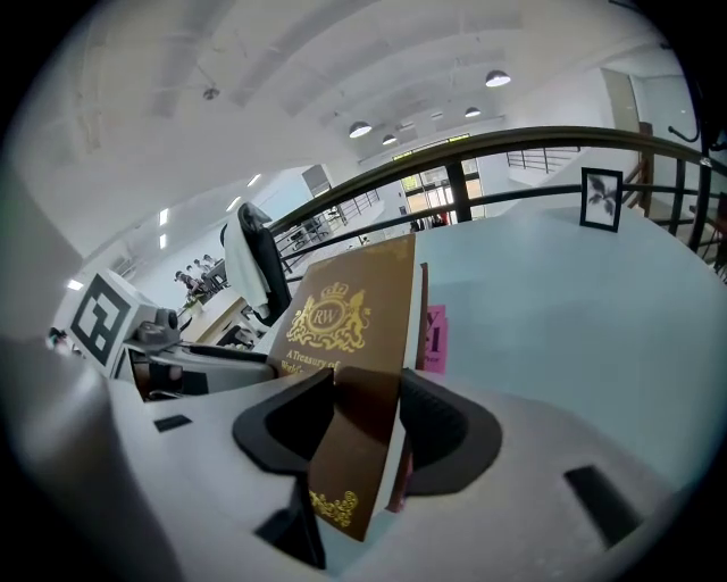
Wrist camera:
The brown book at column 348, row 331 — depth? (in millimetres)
126 millimetres

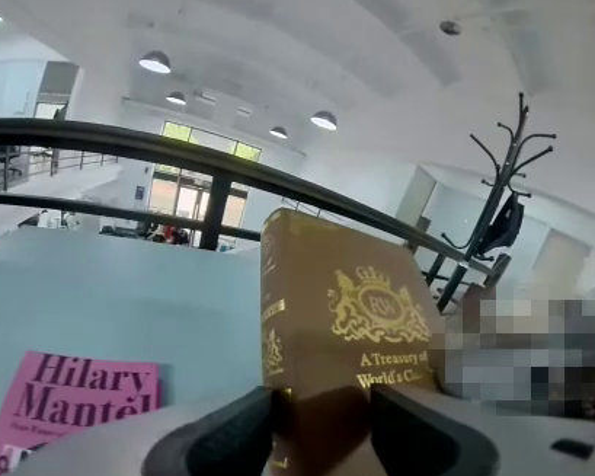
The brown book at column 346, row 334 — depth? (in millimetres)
104 millimetres

